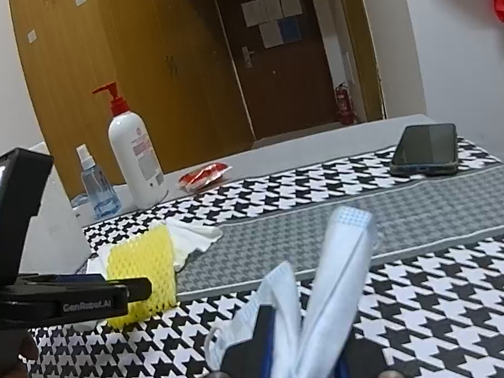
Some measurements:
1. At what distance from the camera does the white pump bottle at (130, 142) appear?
17.1 inches
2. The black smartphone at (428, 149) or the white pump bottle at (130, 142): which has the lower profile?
the black smartphone
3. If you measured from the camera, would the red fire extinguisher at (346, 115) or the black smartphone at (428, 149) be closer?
the black smartphone
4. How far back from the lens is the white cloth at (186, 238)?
12.9 inches
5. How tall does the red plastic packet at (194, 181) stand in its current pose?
1.0 inches
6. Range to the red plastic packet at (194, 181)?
18.3 inches
